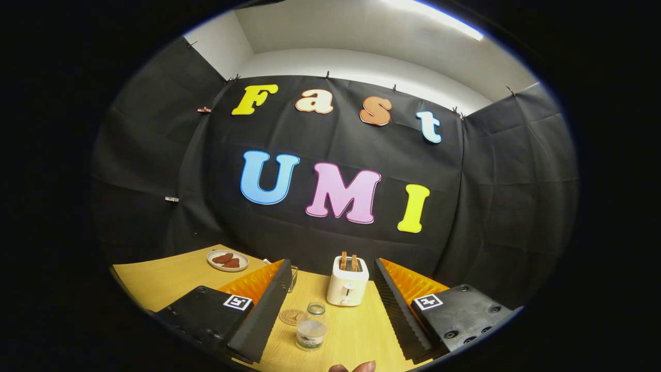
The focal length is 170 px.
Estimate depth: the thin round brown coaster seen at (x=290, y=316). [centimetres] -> 33.2 cm
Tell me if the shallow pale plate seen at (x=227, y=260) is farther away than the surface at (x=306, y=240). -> no
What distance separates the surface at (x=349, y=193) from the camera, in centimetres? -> 82.0 cm
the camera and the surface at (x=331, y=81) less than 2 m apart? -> yes
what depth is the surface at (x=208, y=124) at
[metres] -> 0.853 m
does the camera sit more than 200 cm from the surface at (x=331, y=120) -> no
